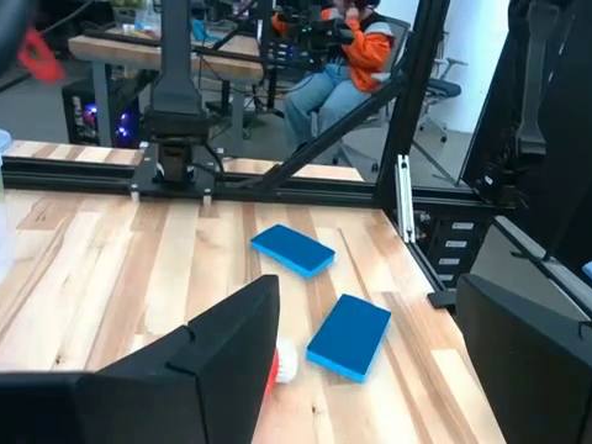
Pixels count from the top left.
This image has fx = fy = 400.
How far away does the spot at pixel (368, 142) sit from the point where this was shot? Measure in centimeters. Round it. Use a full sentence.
In this image, the depth of the spot at pixel (368, 142) is roughly 329 cm.
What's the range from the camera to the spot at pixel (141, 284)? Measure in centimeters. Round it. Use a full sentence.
The spot at pixel (141, 284) is at a depth of 48 cm.
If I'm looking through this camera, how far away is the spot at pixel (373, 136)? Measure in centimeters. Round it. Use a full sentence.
In camera coordinates, the spot at pixel (373, 136) has a depth of 339 cm.
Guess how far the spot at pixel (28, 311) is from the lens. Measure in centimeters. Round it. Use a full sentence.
In camera coordinates, the spot at pixel (28, 311) has a depth of 42 cm.
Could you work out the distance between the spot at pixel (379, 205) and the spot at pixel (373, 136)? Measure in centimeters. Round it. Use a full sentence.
distance from the spot at pixel (379, 205) to the spot at pixel (373, 136) is roughly 282 cm
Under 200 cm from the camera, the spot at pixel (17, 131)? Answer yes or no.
no
